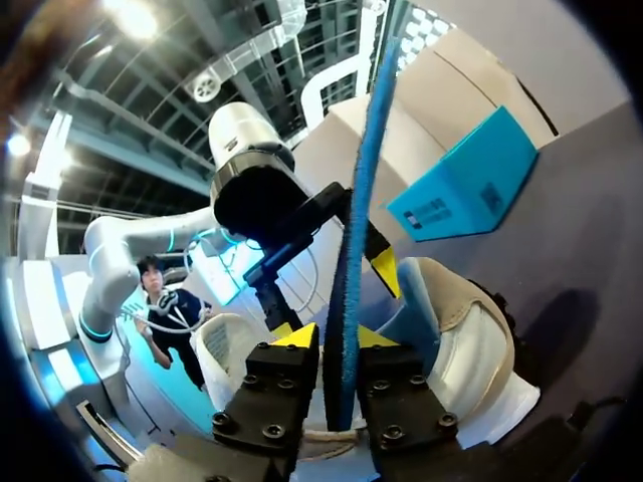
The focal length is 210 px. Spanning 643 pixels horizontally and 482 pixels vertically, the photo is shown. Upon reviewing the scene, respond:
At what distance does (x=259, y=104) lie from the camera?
4.199 metres

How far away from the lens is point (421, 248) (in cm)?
52.5

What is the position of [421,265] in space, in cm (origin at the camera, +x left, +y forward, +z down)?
(-4.2, 9.8, 0.9)

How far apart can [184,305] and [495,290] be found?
1401 millimetres

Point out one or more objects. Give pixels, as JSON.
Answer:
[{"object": "insole", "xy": [356, 200]}]

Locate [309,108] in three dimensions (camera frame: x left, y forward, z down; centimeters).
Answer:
(65.6, 458.1, -355.4)

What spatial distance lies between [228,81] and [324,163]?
399.2cm

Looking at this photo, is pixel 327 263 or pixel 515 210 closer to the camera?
pixel 515 210

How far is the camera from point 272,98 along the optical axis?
4.316 metres

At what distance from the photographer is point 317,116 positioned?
15.951 ft

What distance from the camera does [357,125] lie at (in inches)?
61.84

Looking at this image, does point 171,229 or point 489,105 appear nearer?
point 171,229

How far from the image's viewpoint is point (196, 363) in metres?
0.830

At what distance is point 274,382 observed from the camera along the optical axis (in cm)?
6.7

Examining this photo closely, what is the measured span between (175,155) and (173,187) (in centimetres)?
94.7

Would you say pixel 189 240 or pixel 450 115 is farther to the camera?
pixel 450 115

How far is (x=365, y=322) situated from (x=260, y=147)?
14.28 inches

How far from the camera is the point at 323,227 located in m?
1.945
